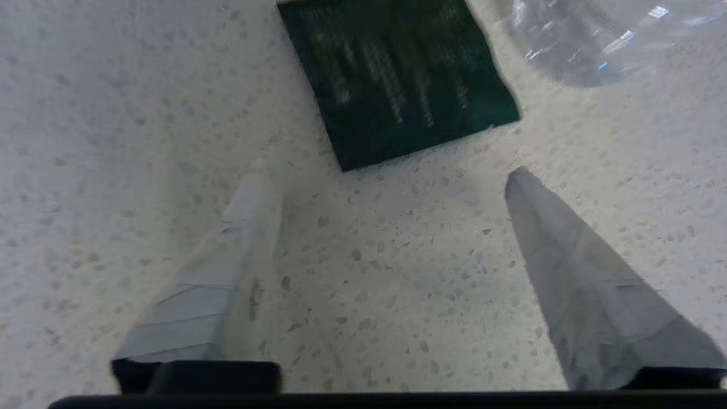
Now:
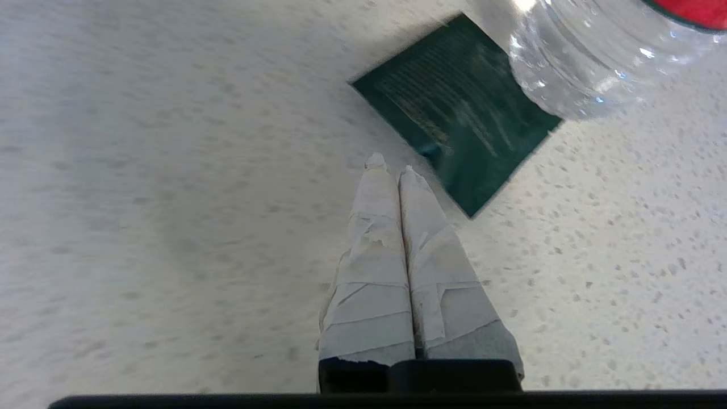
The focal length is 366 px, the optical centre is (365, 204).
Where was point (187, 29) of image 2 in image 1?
out of view
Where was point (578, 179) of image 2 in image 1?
[591, 137]
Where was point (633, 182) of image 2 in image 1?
[648, 145]
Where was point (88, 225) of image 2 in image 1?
[88, 141]
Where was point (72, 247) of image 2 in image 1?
[71, 162]
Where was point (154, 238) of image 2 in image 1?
[153, 159]
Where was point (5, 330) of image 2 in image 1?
[4, 236]
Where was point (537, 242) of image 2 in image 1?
hidden
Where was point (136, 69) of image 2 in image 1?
out of view
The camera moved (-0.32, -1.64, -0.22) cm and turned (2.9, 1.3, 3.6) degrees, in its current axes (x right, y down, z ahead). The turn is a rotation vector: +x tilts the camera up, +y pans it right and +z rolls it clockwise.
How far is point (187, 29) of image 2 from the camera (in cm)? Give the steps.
Same point in image 1: out of view, so can't triangulate
Depth: about 15.3 cm
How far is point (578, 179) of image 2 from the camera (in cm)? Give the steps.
Same point in image 1: (591, 137)
Lens distortion: small
Without the rotation = (591, 137) rotated by (-2.9, -1.3, -3.6) degrees = (574, 143)
Disparity in y = 143 - 179 = -36 px
Pixels from centre = 143 - 204 = -61 px
Depth = (focal length * move down - pixels from centre * move ahead) / disparity = (366 * (-1.64) - (-61) * (-0.22)) / (-36) = (-600.24 - 13.42) / (-36) = -613.66 / (-36) = 17.0 cm
